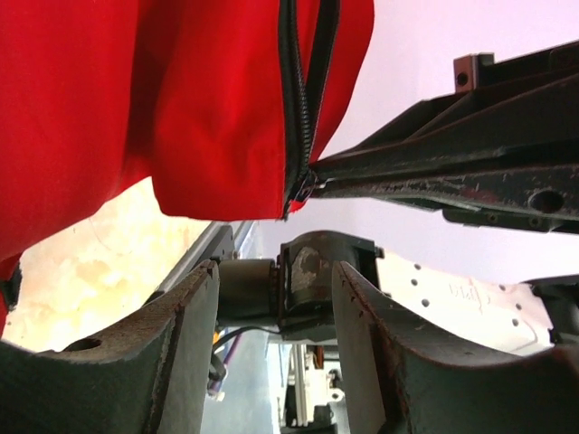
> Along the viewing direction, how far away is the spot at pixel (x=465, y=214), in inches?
Roughly 7.1 inches
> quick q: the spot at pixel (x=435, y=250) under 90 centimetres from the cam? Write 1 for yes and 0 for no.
1
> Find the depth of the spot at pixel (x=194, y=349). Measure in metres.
Roughly 0.098 metres
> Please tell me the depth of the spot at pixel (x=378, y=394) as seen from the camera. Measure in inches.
Roughly 3.1 inches
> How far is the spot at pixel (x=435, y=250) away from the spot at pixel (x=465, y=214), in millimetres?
Roughly 516 millimetres
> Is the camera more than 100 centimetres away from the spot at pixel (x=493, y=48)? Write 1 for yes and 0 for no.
0
